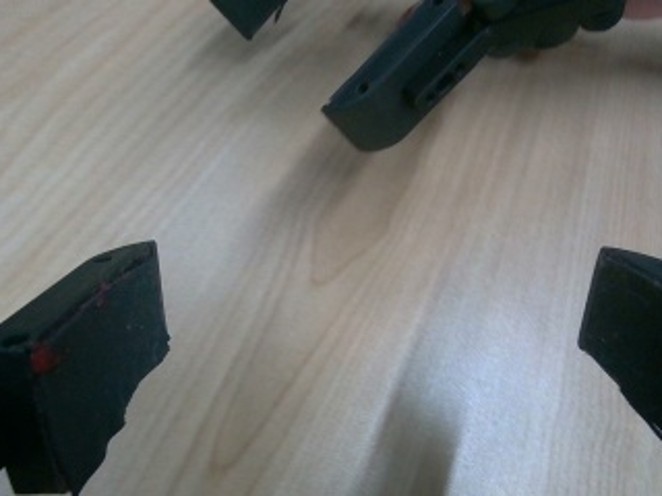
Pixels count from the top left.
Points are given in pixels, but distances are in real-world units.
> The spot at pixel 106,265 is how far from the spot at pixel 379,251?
9.4 centimetres
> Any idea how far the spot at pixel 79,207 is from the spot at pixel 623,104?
23.8 centimetres
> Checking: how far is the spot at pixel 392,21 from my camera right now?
22.1 centimetres
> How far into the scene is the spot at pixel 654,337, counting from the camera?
7.3 centimetres
